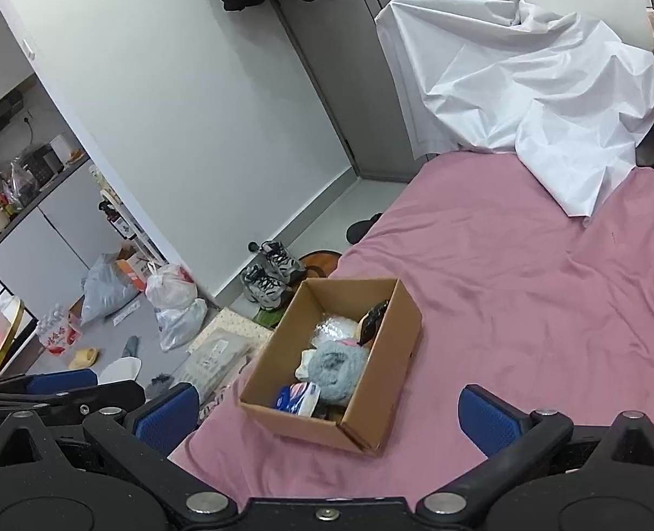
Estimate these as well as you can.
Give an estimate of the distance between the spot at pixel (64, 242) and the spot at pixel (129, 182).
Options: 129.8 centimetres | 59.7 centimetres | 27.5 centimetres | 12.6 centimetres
129.8 centimetres

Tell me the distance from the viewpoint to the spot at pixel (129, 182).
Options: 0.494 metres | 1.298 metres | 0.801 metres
1.298 metres

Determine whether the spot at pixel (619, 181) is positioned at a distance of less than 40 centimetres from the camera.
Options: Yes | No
No

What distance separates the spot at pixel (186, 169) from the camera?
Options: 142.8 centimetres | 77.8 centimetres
142.8 centimetres

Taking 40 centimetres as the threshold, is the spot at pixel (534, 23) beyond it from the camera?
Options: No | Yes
Yes

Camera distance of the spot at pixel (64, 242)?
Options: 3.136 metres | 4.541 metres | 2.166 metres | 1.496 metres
2.166 metres

